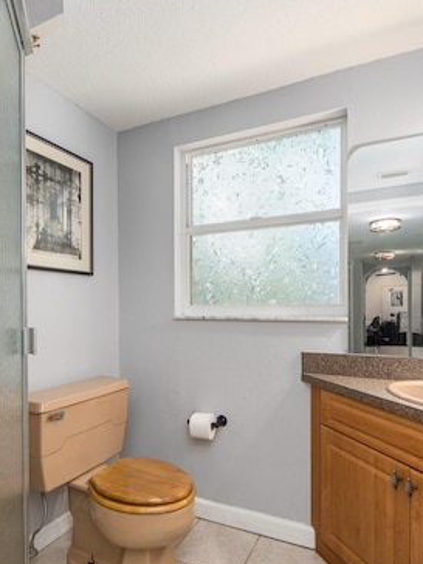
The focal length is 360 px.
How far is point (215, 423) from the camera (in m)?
1.912
